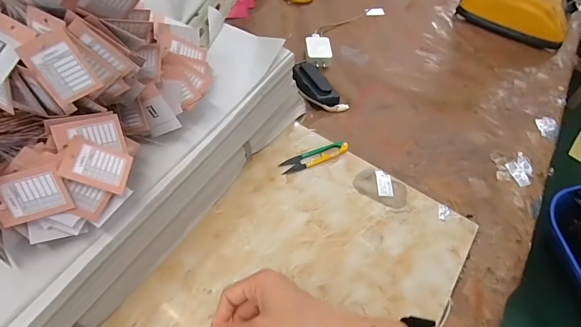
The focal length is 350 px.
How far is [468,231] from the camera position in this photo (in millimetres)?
448

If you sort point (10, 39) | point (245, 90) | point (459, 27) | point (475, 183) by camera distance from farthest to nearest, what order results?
1. point (459, 27)
2. point (475, 183)
3. point (245, 90)
4. point (10, 39)

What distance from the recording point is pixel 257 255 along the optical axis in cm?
42.8

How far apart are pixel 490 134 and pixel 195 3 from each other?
1.632 ft

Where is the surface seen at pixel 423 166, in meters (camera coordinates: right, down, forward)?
(0.199, 0.005, 0.511)

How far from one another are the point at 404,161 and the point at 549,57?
43.3 cm

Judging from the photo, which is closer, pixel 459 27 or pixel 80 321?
pixel 80 321

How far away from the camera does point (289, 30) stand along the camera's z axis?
70.1 centimetres

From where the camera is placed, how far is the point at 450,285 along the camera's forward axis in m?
0.413

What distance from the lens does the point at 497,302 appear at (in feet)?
1.349

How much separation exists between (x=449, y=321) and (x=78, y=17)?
1.529 ft

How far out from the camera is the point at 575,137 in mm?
1480

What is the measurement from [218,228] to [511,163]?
1.431 ft

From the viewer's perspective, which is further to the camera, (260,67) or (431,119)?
(431,119)

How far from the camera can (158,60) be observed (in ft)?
1.109

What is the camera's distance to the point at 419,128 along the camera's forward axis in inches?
21.69

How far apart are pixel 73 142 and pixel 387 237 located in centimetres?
35.3

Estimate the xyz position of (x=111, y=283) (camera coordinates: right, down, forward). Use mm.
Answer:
(-184, 124, 374)

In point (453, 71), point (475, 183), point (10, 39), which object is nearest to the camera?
point (10, 39)

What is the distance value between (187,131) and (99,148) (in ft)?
0.322

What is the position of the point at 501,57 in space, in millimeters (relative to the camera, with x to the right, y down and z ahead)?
(415, -209, 656)

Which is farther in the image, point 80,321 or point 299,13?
point 299,13

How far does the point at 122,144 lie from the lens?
0.322 metres
